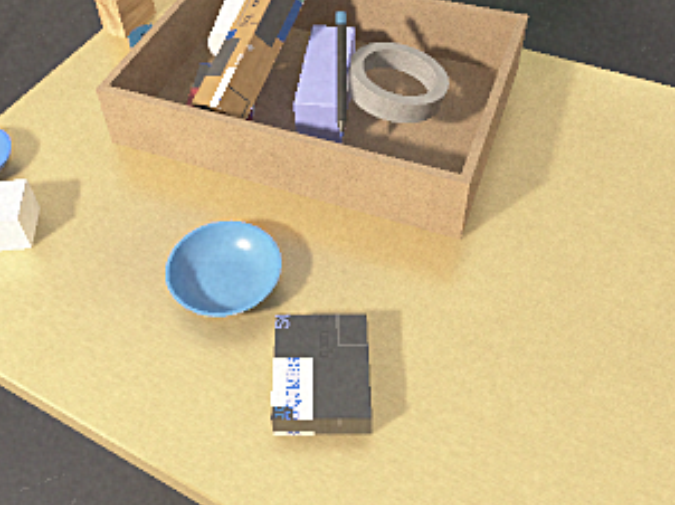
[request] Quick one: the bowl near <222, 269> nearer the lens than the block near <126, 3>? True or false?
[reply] True
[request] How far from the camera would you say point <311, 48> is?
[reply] 78.3 cm
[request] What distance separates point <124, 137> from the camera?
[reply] 77.0 cm
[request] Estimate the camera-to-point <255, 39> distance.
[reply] 73.0 cm
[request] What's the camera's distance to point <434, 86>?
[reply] 74.6 cm
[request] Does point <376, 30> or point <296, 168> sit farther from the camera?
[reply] Point <376, 30>
